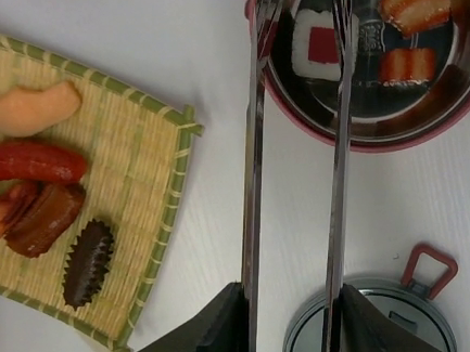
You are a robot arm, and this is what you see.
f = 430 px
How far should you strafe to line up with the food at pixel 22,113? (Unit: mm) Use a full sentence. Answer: Measured sideways from the fingers, the position of the food at pixel 22,113 is 200 millimeters left.
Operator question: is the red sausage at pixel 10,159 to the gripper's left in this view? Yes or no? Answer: yes
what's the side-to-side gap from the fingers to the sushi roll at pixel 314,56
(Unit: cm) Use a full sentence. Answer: Lining my fingers up with the sushi roll at pixel 314,56 takes a sideways move of 1.5 centimeters right.
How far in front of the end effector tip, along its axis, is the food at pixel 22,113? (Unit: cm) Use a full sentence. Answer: To be level with the food at pixel 22,113, the gripper must still advance 19.1 centimeters.
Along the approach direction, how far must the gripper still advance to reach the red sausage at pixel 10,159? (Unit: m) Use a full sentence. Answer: Only counting the approach direction, the red sausage at pixel 10,159 is forward of the fingertip plane by 0.161 meters.
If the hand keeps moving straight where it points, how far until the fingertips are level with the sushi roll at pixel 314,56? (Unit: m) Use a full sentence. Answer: To be level with the sushi roll at pixel 314,56, the gripper must still advance 0.181 meters.
